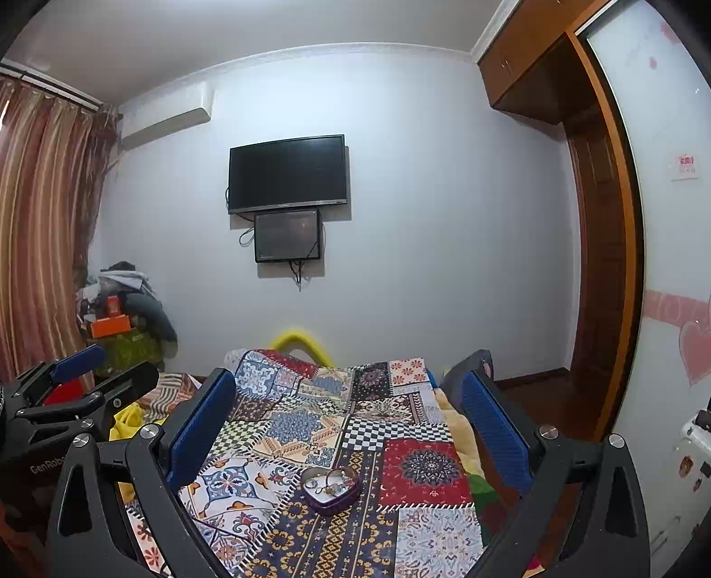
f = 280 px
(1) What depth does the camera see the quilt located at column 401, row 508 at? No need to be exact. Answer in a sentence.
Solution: Relative to the camera, the quilt located at column 401, row 508 sits at a depth of 1 ft.
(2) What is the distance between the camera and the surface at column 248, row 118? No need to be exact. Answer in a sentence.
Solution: The distance between the lens and the surface at column 248, row 118 is 5 ft.
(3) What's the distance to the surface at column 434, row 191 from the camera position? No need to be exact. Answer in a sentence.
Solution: The camera is separated from the surface at column 434, row 191 by 5 ft.
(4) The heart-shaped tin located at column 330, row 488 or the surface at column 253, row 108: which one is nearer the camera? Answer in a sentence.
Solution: Checking the heart-shaped tin located at column 330, row 488 against the surface at column 253, row 108, the one with less depth is the heart-shaped tin located at column 330, row 488.
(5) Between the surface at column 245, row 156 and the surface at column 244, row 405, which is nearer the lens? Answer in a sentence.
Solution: Out of the surface at column 244, row 405 and the surface at column 245, row 156, closest to the camera is the surface at column 244, row 405.
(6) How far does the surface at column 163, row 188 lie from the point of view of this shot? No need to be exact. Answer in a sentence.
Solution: The distance from the camera to the surface at column 163, row 188 is 5 ft.
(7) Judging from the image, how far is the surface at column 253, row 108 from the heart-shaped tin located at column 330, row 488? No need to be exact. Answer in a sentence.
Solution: distance from the surface at column 253, row 108 to the heart-shaped tin located at column 330, row 488 is roughly 7 ft
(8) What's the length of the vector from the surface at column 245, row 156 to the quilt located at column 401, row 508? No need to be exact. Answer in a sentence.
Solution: Between the surface at column 245, row 156 and the quilt located at column 401, row 508, the distance is 6 ft.
